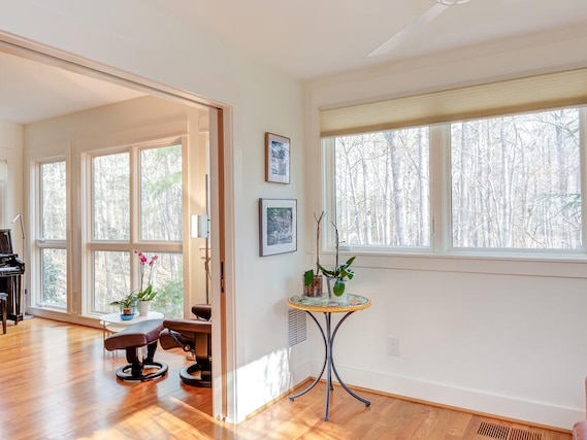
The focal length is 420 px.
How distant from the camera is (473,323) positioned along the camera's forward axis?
295 cm

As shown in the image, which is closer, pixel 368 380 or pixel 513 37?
pixel 513 37

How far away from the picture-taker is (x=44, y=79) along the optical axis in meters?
3.99

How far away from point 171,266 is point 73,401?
1779mm

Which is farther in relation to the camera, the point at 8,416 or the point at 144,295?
the point at 144,295

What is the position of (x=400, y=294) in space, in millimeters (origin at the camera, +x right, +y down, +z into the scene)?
(805, 558, 3208)

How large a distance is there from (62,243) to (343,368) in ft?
13.9

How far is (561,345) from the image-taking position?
270 cm

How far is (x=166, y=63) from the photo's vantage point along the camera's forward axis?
225 centimetres

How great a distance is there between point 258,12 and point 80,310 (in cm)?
449

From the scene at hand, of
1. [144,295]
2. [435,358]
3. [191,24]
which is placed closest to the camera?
[191,24]

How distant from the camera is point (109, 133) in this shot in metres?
4.97

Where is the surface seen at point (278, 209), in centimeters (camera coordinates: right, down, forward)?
(-12, -8, 317)

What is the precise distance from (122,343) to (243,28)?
254 centimetres

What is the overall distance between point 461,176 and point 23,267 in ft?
17.6

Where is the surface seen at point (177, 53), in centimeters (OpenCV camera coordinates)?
(-64, -93, 233)

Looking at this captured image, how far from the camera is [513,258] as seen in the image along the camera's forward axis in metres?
2.82

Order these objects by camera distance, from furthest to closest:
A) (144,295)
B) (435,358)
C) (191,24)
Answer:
(144,295) > (435,358) > (191,24)

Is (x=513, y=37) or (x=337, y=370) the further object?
(x=337, y=370)

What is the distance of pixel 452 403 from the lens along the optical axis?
299 cm

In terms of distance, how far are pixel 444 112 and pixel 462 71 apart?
29cm

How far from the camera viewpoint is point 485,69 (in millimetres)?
2871

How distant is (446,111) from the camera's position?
119 inches
